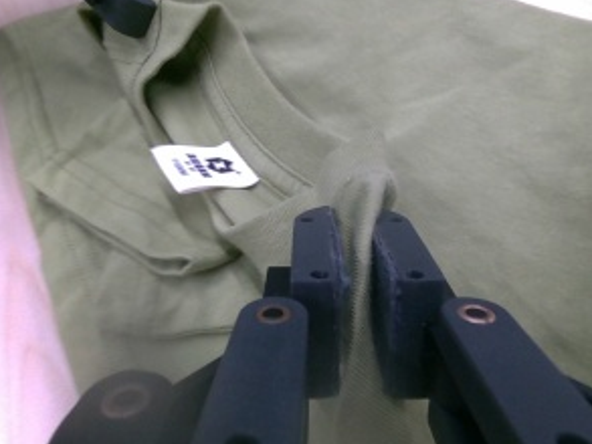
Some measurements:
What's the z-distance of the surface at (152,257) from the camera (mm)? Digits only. 156
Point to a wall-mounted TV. Not in frame.
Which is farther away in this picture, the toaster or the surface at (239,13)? Not in frame.
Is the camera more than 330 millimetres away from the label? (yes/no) No.
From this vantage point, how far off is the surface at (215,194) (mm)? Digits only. 165
